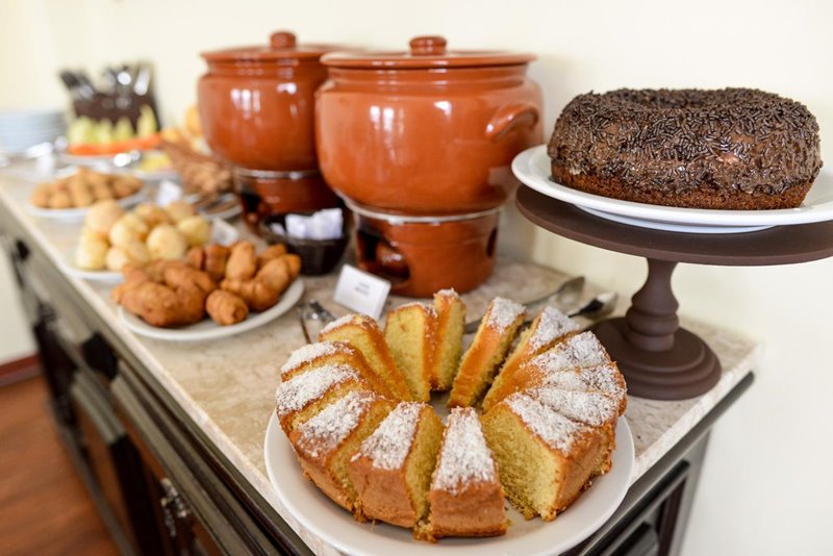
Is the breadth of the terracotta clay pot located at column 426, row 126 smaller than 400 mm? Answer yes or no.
yes
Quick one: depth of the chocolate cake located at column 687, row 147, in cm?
72.1 cm
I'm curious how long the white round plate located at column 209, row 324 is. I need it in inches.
8.5 in
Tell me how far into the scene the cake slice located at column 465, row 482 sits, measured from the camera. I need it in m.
0.622 m
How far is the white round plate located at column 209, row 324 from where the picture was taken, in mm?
1000 mm
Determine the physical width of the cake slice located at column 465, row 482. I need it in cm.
5.4 cm
